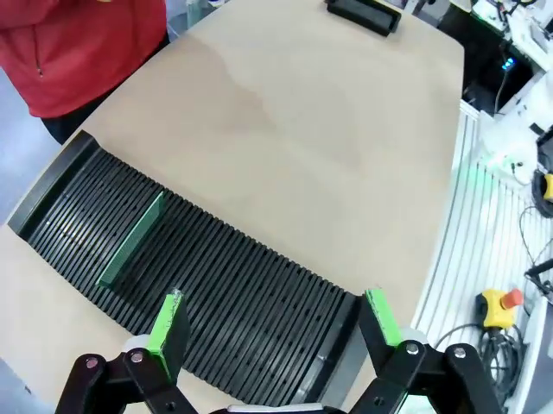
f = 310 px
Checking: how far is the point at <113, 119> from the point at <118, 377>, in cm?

48.0

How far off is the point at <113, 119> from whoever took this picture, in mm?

459

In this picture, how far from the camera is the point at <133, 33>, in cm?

50.4

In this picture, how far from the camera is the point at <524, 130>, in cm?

62.8

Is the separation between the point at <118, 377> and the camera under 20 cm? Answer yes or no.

yes

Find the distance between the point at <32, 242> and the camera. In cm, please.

33.8

